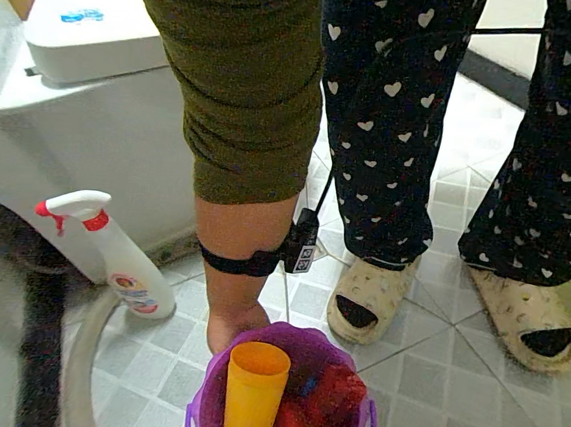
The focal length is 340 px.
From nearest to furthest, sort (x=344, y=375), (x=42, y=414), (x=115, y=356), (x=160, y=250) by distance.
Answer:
1. (x=344, y=375)
2. (x=42, y=414)
3. (x=115, y=356)
4. (x=160, y=250)

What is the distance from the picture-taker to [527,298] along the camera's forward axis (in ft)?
1.719

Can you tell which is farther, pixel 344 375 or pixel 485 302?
pixel 485 302

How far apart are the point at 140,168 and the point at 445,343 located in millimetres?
662

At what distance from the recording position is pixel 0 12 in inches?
22.29

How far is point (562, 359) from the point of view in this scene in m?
0.503

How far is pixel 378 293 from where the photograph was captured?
0.568 m

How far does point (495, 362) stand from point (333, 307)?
0.261 m

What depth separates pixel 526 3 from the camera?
66.4 cm

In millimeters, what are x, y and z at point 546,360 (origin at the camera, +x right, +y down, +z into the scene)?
(385, 218, 508)

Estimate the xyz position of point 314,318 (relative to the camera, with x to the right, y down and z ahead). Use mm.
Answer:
(52, 191, 624)

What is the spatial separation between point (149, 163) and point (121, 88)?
0.162 m

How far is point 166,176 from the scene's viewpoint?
2.616 feet

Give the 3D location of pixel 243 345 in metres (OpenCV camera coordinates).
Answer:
(-0.043, 0.133, 0.347)

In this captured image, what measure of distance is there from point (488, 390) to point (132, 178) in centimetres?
72.7

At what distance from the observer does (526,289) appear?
52.7 cm

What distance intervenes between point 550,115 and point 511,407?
41.1 cm

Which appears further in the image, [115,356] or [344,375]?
[115,356]

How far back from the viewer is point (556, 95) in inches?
14.60

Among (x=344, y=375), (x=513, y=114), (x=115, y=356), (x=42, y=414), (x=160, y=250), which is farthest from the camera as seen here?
(x=513, y=114)

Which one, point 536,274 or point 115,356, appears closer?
point 536,274

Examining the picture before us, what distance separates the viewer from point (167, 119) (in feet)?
2.568
